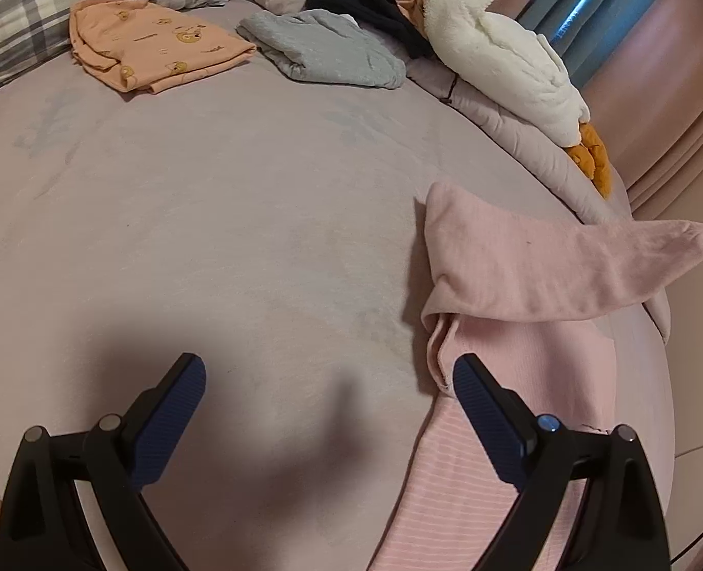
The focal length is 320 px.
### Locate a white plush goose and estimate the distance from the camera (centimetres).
<496, 58>, 40 centimetres

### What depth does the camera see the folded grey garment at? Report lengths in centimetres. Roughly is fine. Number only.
36

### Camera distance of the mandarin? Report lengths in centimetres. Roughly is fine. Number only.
not visible

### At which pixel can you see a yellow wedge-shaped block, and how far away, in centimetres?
no yellow wedge-shaped block in view

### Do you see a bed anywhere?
yes

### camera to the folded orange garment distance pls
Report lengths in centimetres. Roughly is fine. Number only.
22

